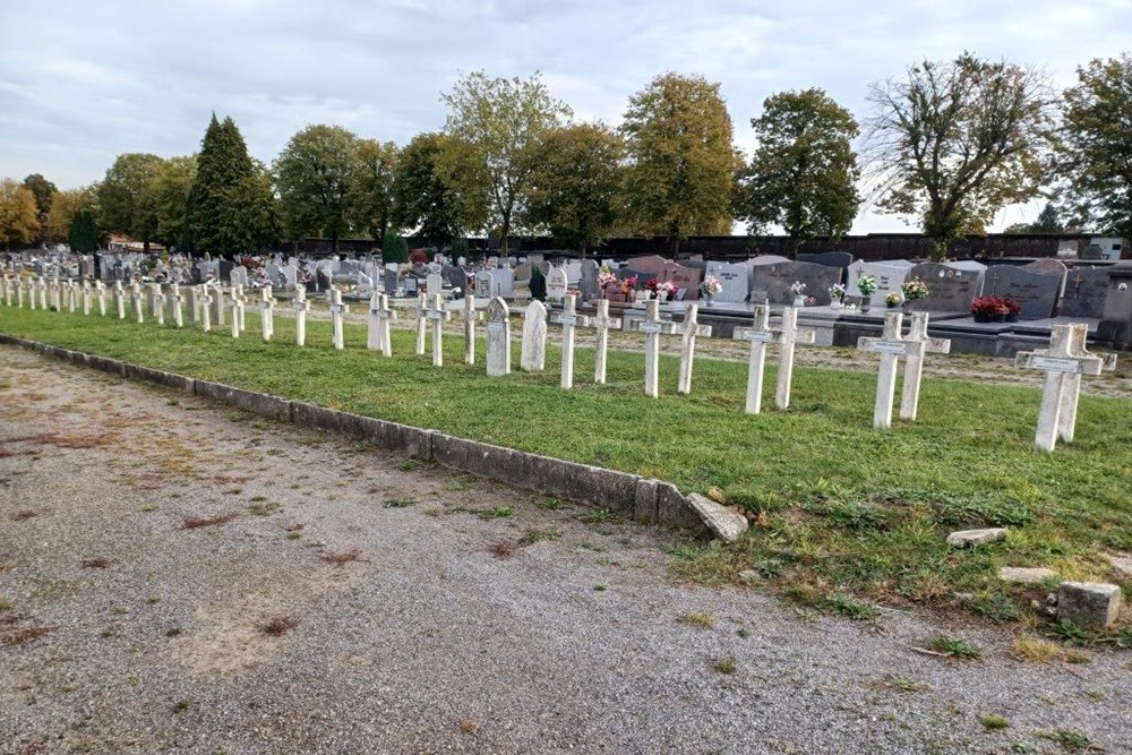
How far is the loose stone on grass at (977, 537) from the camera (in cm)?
421.5
